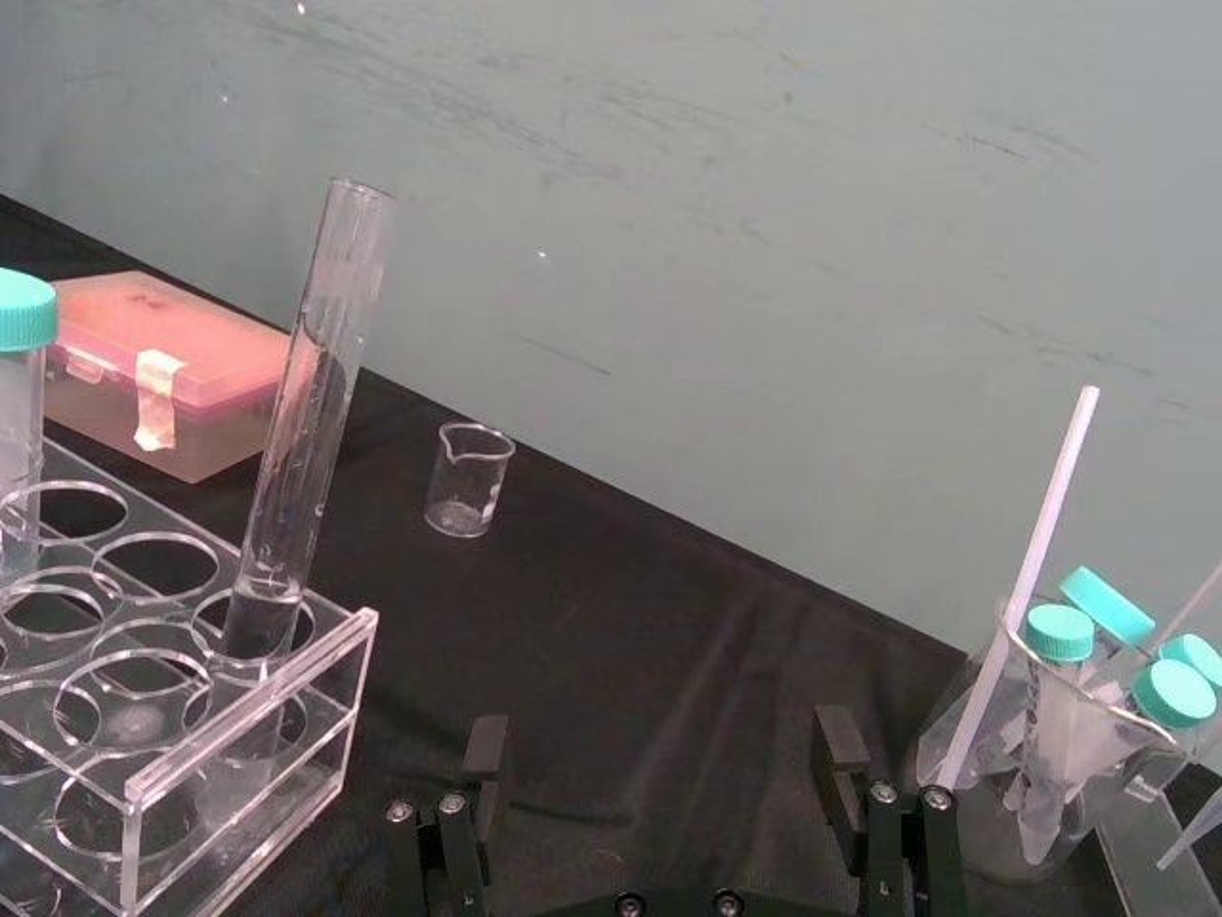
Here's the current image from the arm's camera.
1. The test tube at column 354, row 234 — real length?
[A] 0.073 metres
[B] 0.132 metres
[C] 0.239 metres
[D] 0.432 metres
B
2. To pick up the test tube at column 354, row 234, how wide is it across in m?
0.018 metres
